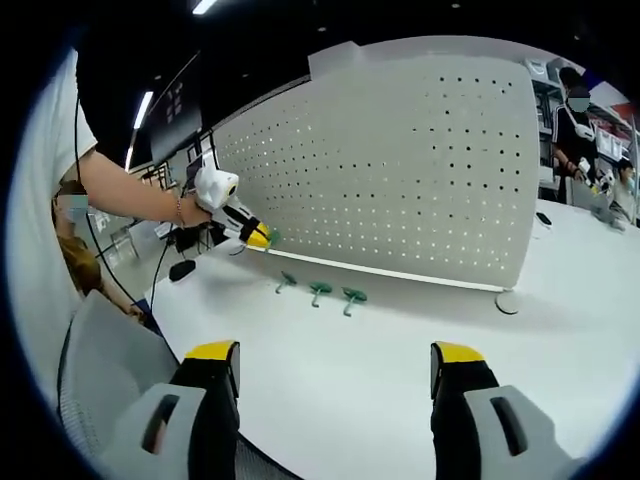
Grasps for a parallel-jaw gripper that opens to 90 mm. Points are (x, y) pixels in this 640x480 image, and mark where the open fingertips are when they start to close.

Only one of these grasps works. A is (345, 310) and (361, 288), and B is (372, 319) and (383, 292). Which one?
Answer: A

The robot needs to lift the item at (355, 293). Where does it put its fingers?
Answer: [[345, 312], [360, 287]]

